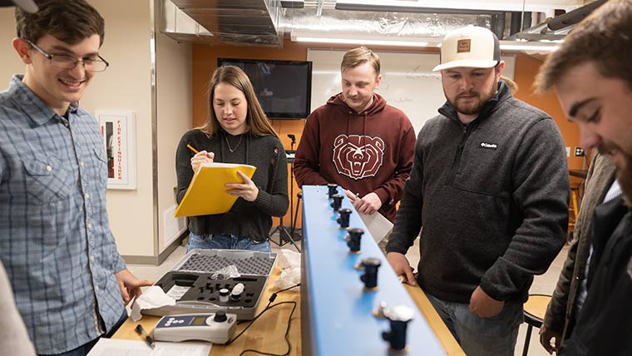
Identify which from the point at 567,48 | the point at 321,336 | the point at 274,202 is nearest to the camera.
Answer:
the point at 321,336

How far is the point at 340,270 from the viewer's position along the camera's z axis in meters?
0.64

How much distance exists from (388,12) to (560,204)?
3790 mm

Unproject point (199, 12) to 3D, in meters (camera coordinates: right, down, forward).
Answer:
(-0.93, -1.33, 3.23)

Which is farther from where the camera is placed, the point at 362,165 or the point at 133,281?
the point at 362,165

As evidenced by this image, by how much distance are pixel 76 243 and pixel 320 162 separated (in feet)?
3.82

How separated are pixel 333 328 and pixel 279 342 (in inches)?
26.4

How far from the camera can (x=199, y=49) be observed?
4.84 m

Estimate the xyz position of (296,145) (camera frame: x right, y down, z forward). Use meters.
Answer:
(-0.25, -0.42, 5.09)

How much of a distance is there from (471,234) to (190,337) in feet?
2.93

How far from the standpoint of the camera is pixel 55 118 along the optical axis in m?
1.07

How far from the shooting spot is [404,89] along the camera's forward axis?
501 cm

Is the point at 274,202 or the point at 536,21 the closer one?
the point at 274,202

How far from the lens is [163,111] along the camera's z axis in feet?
12.5

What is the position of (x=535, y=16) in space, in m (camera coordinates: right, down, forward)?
(2.40, -1.77, 4.40)

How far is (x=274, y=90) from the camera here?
475cm

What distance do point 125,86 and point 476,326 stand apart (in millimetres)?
3291

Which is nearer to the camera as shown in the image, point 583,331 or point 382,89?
point 583,331

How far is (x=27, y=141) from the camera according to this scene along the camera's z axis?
38.8 inches

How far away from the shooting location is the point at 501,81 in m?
1.40

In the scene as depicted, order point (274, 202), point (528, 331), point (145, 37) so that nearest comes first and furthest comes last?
point (274, 202), point (528, 331), point (145, 37)

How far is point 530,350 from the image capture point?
257 cm

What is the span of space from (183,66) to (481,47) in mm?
3868
